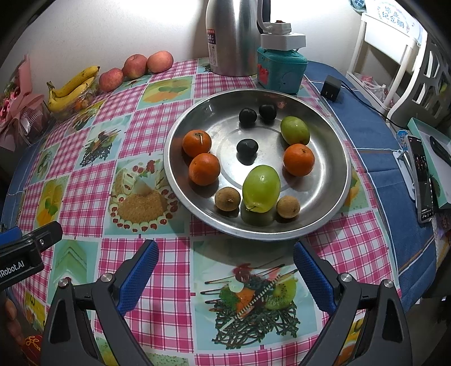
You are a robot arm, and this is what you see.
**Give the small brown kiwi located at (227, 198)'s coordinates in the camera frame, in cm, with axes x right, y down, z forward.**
(0.3, 0.5, 17.2)

